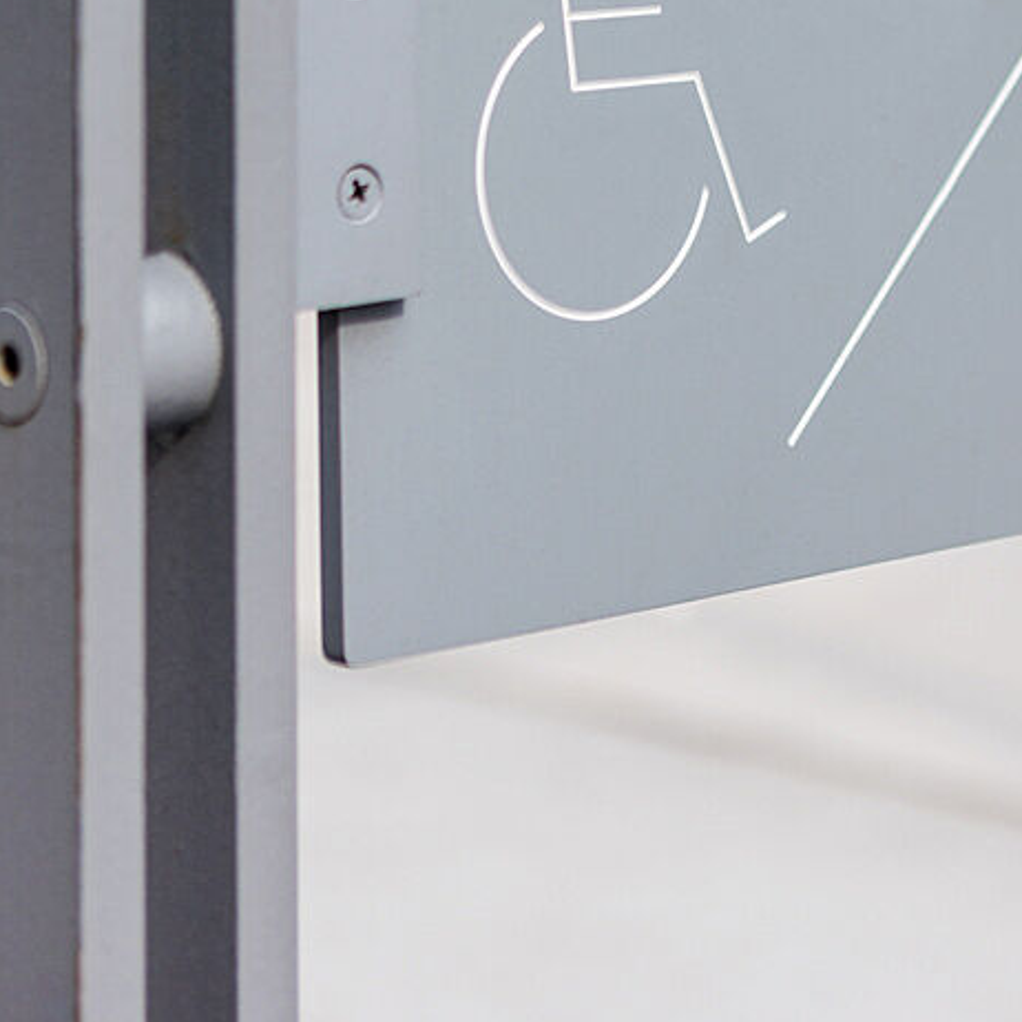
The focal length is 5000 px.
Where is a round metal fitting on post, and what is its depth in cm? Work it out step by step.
Location: (178, 343)
Edges: (173, 253), (180, 425)
Apparent size = √((180 - 173)² + (425 - 253)²) = 172 px
Physical size ≈ 3.0 cm
Depth = focal length × physical size / apparent size = 5000 × 3.0 / 172 = 87.2 cm
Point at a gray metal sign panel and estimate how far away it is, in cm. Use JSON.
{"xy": [726, 40], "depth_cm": 97.4}
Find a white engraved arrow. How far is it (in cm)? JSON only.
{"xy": [1007, 80], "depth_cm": 103.3}
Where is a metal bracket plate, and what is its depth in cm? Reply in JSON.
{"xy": [355, 87], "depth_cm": 89.9}
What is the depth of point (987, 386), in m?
1.029
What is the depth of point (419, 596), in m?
0.918
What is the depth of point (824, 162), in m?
0.991
